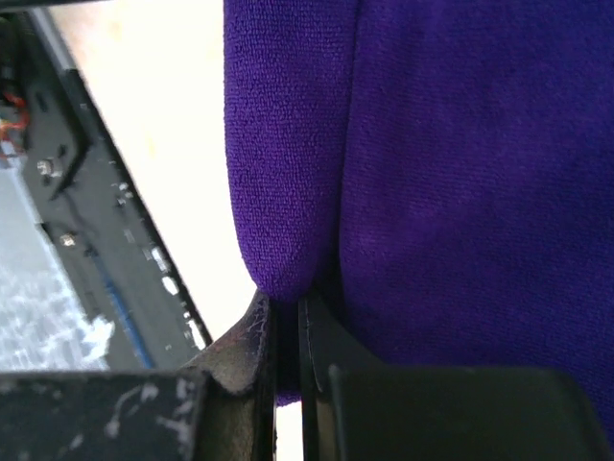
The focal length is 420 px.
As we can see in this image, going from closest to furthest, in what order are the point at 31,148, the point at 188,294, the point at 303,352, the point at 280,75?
the point at 303,352 < the point at 280,75 < the point at 188,294 < the point at 31,148

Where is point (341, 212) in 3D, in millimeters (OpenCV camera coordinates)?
(10, -5, 127)

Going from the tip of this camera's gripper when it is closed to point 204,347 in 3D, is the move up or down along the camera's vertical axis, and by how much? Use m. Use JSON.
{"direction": "down", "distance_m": 0.043}

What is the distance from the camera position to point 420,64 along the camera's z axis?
0.113m

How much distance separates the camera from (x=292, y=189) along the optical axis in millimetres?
118

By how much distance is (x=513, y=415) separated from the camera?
3.2cm

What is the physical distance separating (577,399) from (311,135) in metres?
0.095

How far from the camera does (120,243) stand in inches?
10.05

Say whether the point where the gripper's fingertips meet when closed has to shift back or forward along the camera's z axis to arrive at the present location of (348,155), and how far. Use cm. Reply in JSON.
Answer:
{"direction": "back", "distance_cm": 2.6}

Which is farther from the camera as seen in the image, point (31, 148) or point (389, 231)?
point (31, 148)

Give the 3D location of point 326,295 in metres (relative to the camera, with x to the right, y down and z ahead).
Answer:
(0.006, 0.021, 0.137)

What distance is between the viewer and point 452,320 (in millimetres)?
120

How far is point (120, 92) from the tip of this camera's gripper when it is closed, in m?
0.156

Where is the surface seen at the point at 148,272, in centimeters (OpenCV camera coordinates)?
(-9.4, 2.5, 24.4)

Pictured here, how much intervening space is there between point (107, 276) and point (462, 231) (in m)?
0.235

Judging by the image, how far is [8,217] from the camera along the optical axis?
1.146 feet

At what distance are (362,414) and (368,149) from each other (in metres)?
0.097

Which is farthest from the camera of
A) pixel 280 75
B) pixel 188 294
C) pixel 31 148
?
pixel 31 148

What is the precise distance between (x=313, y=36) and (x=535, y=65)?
0.187 ft

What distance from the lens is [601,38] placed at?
92 mm

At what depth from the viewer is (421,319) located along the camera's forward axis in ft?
0.405

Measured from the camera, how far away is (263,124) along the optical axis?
0.381ft

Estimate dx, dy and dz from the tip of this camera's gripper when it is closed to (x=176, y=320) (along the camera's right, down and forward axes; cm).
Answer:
(-7.1, 3.0, 8.9)

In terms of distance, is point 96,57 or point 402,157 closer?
point 402,157

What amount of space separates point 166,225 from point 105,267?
77mm

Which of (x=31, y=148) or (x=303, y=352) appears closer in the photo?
(x=303, y=352)
